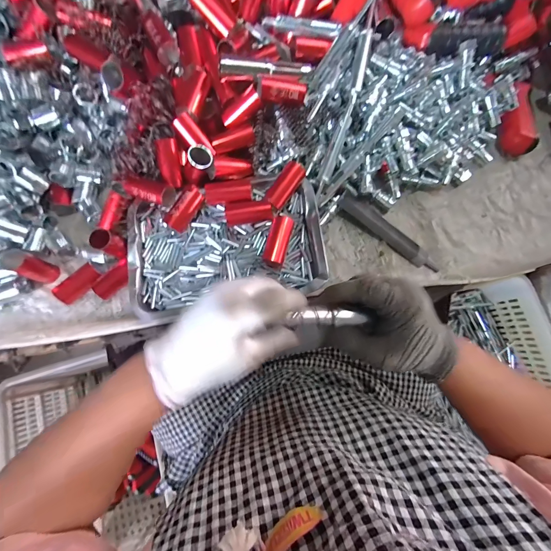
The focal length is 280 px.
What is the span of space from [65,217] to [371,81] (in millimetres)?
493

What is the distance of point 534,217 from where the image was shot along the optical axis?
1.320 ft

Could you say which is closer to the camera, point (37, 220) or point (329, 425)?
point (329, 425)

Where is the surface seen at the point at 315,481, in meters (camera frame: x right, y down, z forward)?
(0.029, 0.148, 0.203)

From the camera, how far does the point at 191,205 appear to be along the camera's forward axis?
0.374 m

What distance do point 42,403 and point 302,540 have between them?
92.2cm

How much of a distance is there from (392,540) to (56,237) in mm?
491

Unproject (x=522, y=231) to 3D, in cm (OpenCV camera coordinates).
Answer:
(34.6, -6.1, 39.6)

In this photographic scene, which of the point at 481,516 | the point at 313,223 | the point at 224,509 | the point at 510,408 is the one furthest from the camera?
the point at 313,223

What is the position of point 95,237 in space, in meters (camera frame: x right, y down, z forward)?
(-0.228, -0.049, 0.357)

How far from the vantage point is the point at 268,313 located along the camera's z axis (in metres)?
0.226

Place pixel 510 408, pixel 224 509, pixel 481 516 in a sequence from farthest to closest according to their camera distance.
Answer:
pixel 510 408 → pixel 224 509 → pixel 481 516

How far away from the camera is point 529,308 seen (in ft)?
2.228

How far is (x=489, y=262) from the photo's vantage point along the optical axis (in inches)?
15.21

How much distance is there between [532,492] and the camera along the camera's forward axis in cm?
18.7

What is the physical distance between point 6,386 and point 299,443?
0.784 m

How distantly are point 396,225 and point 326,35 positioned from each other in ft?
0.919

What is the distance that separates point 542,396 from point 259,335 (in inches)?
10.83

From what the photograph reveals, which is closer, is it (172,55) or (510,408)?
(510,408)

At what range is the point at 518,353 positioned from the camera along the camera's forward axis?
2.426ft

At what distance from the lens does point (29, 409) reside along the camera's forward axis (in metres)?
0.740

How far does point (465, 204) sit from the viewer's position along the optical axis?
1.343ft

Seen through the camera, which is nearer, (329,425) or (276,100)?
(329,425)
